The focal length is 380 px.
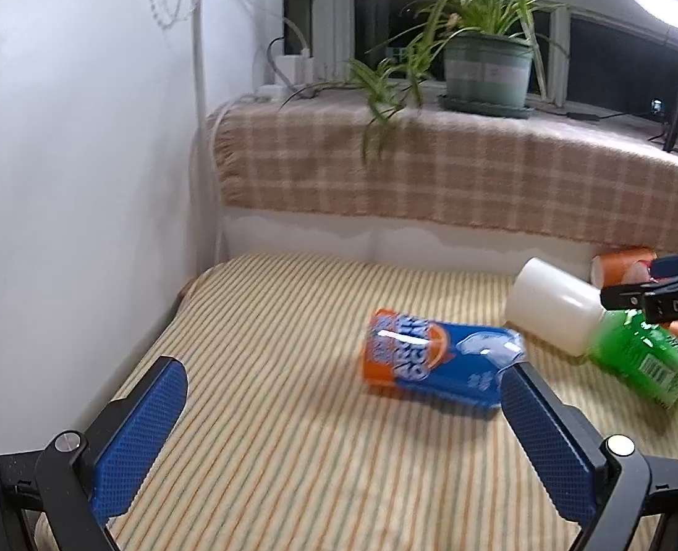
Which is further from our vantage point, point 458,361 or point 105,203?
point 105,203

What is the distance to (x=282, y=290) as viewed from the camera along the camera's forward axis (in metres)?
0.447

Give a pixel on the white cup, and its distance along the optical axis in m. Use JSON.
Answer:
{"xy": [556, 303], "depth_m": 0.323}

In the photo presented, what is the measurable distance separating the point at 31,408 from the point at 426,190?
0.492 meters

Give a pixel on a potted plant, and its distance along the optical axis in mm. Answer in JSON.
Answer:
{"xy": [486, 61], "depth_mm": 430}

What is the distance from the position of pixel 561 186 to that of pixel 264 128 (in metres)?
0.379

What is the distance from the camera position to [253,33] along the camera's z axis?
1.755 ft

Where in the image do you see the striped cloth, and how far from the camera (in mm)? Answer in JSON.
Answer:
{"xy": [314, 471], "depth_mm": 245}

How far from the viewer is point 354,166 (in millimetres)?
452

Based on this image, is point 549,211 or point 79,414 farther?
point 549,211

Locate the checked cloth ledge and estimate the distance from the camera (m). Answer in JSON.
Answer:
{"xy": [463, 175], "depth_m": 0.426}

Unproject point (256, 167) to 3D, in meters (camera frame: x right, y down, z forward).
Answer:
(-0.109, -0.142, 0.481)

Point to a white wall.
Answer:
[0,175]

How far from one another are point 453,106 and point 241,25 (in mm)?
354

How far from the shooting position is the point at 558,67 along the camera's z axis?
892 millimetres

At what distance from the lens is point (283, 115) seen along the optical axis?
44.5cm

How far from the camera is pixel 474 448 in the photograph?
256mm

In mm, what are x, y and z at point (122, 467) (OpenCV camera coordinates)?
(-49, 45, 69)

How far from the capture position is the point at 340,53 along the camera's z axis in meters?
1.001

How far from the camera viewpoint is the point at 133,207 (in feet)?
1.239

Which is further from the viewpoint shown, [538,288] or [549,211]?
[549,211]

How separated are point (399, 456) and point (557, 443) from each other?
8.05 inches
